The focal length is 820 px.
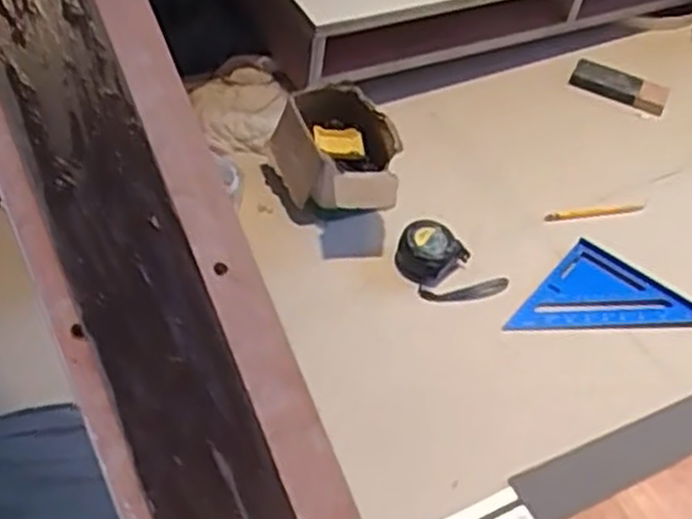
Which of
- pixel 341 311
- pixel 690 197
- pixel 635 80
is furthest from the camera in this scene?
pixel 635 80

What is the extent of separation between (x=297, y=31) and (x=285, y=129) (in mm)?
166

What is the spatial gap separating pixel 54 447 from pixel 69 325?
0.256 metres

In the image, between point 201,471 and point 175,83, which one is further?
point 175,83

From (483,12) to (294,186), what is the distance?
0.391 metres

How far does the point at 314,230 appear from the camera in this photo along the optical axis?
3.466 ft

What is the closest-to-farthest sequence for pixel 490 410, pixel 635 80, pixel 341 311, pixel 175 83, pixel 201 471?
pixel 201 471
pixel 175 83
pixel 490 410
pixel 341 311
pixel 635 80

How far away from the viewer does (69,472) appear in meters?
0.590

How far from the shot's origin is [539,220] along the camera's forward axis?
108.0 cm

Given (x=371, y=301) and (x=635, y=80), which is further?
(x=635, y=80)

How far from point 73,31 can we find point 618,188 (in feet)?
2.828

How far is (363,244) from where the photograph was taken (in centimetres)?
103.4

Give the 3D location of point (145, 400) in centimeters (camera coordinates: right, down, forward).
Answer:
(-9.4, 6.6, 38.5)

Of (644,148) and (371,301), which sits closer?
(371,301)

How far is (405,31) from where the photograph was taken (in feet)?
3.760

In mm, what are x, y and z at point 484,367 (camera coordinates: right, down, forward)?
(157, 122, 933)

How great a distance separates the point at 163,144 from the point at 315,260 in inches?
24.48

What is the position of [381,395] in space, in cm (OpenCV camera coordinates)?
(3.8, 14.9, 89.9)

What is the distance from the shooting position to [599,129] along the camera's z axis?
1177mm

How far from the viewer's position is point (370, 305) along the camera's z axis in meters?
0.992

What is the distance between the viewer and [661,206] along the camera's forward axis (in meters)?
1.091

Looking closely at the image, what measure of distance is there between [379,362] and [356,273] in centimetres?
13.5

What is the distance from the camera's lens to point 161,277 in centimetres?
39.9
